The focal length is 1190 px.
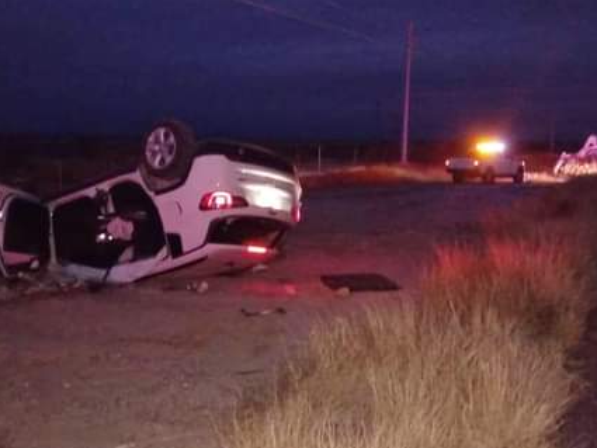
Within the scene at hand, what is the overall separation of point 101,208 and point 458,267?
4.34 metres

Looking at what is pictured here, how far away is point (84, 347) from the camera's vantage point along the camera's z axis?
1076cm

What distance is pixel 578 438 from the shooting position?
7.38m

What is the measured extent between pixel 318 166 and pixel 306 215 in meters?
36.7

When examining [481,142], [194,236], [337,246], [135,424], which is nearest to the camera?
[135,424]

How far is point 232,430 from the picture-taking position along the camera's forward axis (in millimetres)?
6828

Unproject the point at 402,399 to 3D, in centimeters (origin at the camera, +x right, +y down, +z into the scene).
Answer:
(58, 99, 669)

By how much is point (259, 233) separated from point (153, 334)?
2.76 meters

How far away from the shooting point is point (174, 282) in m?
14.7

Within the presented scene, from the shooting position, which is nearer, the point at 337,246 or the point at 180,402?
the point at 180,402

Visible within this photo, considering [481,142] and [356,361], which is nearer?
[356,361]

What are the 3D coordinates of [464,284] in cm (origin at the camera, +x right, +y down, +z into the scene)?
(166, 60, 1190)

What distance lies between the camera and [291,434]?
19.3ft

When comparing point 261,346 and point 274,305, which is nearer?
point 261,346

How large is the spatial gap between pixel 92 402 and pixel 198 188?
488 centimetres

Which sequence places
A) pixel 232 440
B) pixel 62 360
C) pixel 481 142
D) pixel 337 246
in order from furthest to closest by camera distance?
pixel 481 142, pixel 337 246, pixel 62 360, pixel 232 440

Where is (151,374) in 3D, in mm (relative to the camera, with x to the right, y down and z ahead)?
(-1179, 1202, 9554)

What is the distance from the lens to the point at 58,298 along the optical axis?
44.5 feet

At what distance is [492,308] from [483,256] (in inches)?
161

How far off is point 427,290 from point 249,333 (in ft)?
6.01

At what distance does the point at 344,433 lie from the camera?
625 cm

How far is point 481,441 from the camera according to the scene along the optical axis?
20.9ft

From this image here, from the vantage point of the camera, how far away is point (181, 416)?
8.05 metres
